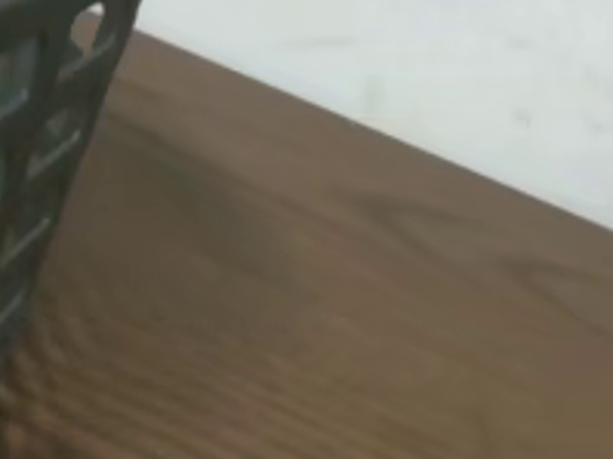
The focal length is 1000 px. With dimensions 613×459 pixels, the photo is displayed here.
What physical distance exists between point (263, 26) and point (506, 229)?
0.19 m

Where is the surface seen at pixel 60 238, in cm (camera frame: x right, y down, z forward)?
(-10.1, 0.4, 41.9)

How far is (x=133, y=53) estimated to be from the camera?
0.59 m

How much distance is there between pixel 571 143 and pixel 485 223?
8.3cm

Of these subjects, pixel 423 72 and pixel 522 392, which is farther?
pixel 423 72

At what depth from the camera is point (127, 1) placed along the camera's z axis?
20.7 cm

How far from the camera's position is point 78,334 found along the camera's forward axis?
372 mm

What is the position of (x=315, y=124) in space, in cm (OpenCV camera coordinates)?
(0.6, -6.1, 59.4)

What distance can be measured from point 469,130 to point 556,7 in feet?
0.29

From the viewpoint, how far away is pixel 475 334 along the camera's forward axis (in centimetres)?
45.9

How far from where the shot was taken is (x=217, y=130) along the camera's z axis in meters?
0.54

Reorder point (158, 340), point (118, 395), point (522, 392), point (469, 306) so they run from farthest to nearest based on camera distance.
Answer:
point (469, 306), point (522, 392), point (158, 340), point (118, 395)

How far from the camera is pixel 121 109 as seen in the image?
0.53 meters

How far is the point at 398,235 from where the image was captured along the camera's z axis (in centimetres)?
51.5

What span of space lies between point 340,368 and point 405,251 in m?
0.11

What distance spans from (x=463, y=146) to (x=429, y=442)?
0.26 meters

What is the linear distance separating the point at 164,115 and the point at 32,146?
0.35 meters

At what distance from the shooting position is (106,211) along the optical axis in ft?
1.46

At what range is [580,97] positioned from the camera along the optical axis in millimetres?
580

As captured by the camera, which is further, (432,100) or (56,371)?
(432,100)

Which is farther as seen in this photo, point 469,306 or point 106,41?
point 469,306

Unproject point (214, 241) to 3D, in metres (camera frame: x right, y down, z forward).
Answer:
(-0.041, 0.006, 0.453)

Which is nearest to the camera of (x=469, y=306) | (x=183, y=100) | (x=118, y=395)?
(x=118, y=395)
